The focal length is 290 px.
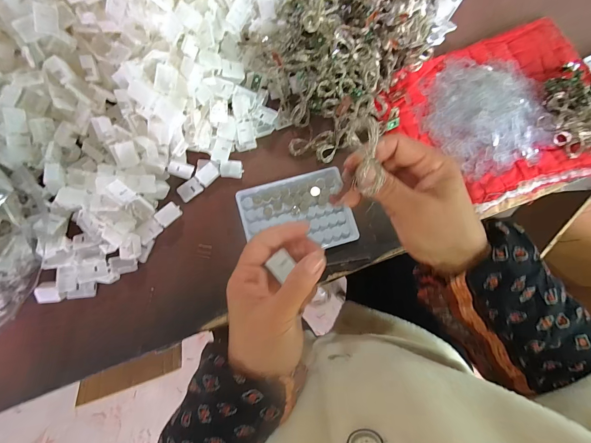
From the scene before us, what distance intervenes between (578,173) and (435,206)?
318 mm

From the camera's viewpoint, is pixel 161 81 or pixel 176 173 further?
pixel 176 173

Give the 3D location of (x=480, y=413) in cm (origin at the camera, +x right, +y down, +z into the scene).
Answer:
(12.5, 12.9, 19.6)

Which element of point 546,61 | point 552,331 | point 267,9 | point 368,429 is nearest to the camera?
point 368,429

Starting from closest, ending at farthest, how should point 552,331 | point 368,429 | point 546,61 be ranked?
point 368,429 → point 552,331 → point 546,61

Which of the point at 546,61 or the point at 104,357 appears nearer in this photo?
the point at 104,357

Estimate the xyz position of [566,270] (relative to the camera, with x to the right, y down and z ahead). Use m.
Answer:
(0.705, 0.128, 0.753)

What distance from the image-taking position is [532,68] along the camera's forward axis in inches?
15.78

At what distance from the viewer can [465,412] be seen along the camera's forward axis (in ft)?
0.640

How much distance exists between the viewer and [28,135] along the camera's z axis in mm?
323

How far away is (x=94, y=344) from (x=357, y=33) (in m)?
0.473

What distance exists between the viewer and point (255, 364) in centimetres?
22.5

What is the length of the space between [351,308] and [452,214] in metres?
0.299

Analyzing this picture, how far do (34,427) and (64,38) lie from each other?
3.915 ft

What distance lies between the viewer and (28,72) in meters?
0.315

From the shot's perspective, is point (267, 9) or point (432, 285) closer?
point (432, 285)

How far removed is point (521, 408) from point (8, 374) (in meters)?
0.486

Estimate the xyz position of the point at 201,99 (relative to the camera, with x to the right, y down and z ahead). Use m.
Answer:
(-0.105, -0.137, 0.331)

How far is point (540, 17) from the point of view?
0.417 metres

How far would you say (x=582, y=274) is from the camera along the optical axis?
2.387ft

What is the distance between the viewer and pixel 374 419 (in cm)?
21.6

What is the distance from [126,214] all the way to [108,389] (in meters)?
0.663

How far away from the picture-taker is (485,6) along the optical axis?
0.421 m
